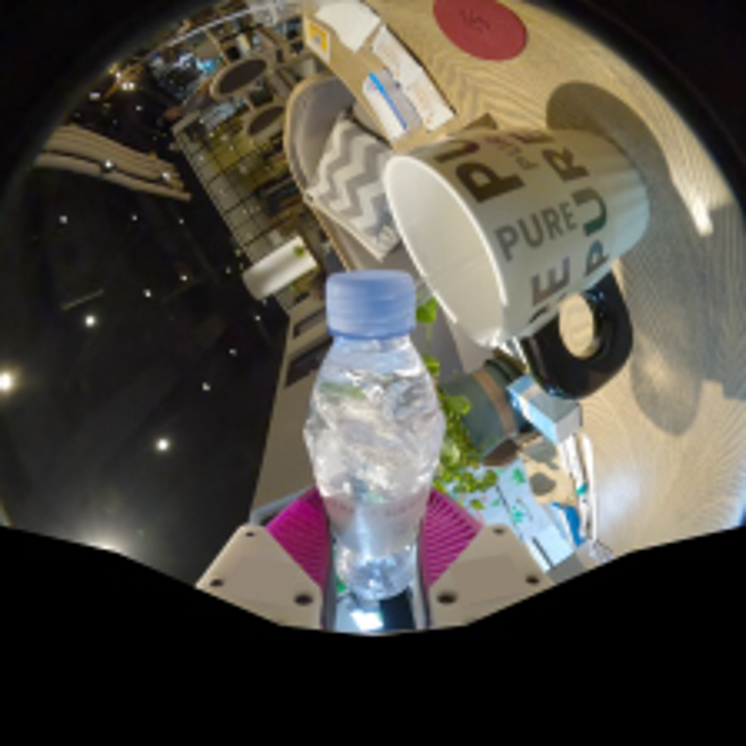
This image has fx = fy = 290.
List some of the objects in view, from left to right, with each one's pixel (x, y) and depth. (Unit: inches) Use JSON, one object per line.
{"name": "gray zigzag pillow", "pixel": [348, 181], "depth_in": 35.4}
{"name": "green potted plant", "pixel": [481, 421], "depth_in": 15.6}
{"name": "white mug", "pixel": [501, 224], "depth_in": 2.7}
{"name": "small light blue box", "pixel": [557, 417], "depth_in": 10.8}

